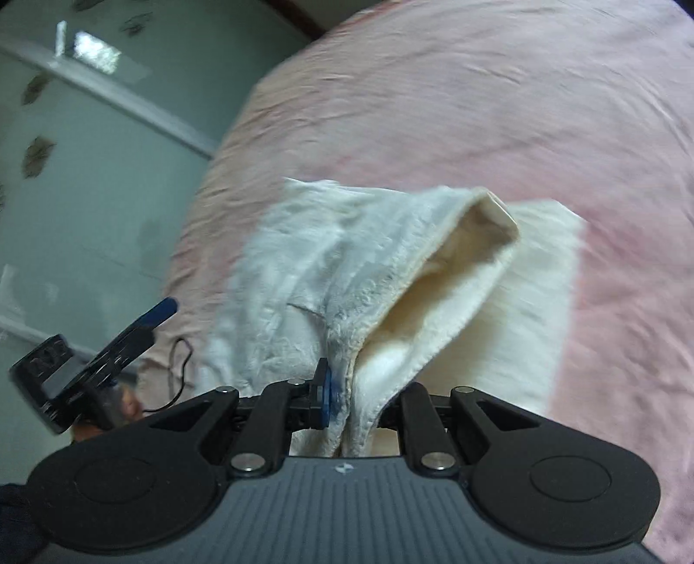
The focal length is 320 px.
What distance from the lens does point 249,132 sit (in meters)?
0.583

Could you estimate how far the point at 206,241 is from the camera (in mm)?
531

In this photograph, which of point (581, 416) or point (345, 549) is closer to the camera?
point (345, 549)

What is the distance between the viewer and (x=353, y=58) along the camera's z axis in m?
0.425

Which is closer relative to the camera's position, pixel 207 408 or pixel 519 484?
pixel 519 484

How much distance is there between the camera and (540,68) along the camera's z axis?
20.6 cm

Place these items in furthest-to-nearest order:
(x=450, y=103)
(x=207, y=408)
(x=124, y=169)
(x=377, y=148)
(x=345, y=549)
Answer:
(x=124, y=169)
(x=377, y=148)
(x=450, y=103)
(x=207, y=408)
(x=345, y=549)

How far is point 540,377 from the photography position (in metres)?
0.153

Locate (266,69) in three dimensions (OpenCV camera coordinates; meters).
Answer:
(-0.327, -0.915, 1.084)

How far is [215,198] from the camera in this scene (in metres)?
0.569

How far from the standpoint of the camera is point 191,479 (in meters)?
0.049

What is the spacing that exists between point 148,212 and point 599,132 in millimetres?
1057

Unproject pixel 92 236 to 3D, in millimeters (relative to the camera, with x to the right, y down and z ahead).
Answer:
(-740, -161, 725)

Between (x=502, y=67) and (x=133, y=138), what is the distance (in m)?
1.008

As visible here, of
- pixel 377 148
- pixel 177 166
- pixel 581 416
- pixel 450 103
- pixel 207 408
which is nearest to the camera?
pixel 207 408

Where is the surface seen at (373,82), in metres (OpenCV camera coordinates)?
(0.036, -0.277, 0.367)

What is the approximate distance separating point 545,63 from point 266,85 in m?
0.628

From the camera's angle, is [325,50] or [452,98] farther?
[325,50]

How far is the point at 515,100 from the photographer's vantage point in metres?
0.219

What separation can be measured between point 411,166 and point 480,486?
275mm

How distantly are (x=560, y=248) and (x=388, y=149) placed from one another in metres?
0.205

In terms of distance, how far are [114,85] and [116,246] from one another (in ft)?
1.755

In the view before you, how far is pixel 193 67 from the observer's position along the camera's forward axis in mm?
870
